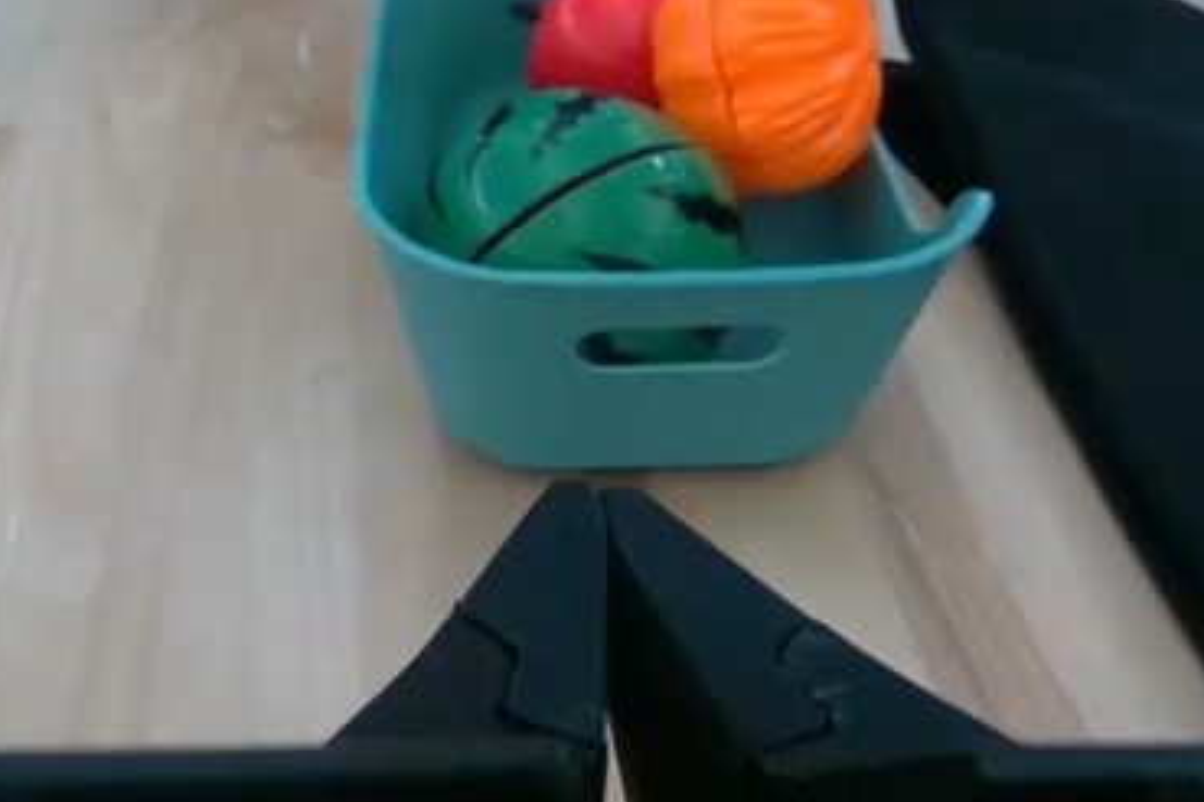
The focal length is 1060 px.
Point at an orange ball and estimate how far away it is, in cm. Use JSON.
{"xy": [768, 30], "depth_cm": 19.2}
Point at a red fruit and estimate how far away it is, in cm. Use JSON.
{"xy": [592, 37], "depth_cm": 22.4}
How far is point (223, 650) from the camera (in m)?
0.182
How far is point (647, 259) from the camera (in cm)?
17.5
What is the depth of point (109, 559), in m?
0.195
